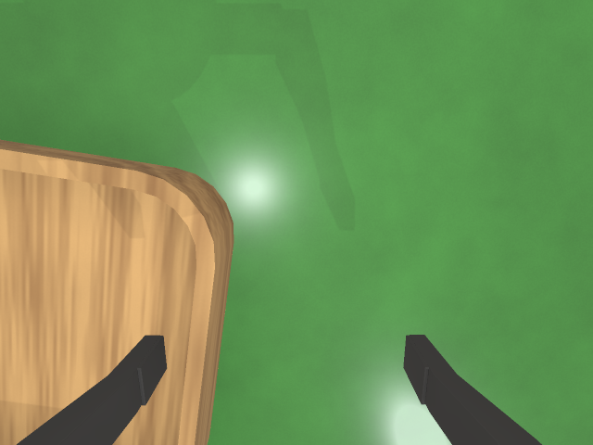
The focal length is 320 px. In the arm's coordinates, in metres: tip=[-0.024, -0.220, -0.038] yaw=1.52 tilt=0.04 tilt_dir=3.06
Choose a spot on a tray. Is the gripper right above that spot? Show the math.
Tray: pixel (108, 286)
Where the gripper would land: (287, 304)
Gap right in the image ≈ -0.101 m
Gap up in the image ≈ 0.012 m
Image right, in the arm's axes = (cos(yaw), sin(yaw)) = (cos(1.52), sin(1.52)) = (0.051, 0.999)
Image up, in the arm's axes = (-sin(yaw), cos(yaw)) = (-0.999, 0.051)
Move = gap right · image right + gap up · image up = -0.101 · (0.051, 0.999) + 0.012 · (-0.999, 0.051) = (-0.017, -0.100) m
New position = tip + move = (-0.024, -0.220) + (-0.017, -0.100) = (-0.041, -0.320) m
Distance to move = √((-0.017)² + (-0.100)²) = 0.101 m
Lined up (within 0.02 m)? 0.101 ≥ 0.02, so no
